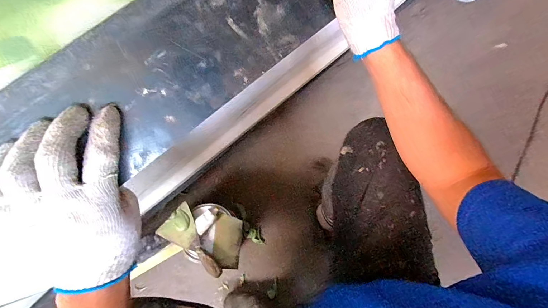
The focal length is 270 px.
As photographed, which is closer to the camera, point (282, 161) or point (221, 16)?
point (221, 16)

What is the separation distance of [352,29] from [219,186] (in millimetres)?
681

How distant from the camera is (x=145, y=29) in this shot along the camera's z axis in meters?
0.234

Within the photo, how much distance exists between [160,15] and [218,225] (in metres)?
0.568

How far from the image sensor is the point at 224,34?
0.255 meters

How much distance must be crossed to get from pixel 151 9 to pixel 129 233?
19.4 cm

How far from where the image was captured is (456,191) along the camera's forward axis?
1.065 feet

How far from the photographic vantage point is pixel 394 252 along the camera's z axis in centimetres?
43.7

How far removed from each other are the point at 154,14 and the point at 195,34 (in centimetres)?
3.6

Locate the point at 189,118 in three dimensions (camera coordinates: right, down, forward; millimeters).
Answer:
(-81, -34, 262)

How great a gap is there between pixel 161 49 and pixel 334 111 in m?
0.700

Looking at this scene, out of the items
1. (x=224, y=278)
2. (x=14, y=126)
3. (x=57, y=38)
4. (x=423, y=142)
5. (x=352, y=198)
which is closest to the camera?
(x=14, y=126)

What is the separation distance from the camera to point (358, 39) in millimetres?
274

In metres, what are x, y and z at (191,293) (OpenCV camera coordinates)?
(-0.229, 0.388, 0.779)

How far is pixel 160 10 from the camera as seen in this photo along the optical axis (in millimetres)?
234

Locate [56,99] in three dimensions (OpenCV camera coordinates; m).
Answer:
(-0.175, -0.045, 0.226)

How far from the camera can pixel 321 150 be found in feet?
2.935

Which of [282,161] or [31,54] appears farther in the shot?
[282,161]

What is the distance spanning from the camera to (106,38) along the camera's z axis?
226mm

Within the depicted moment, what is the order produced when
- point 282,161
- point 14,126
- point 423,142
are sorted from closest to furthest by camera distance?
point 14,126 → point 423,142 → point 282,161

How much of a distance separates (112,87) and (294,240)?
729 mm

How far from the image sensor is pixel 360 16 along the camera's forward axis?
0.260 metres

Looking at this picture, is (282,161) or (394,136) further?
(282,161)
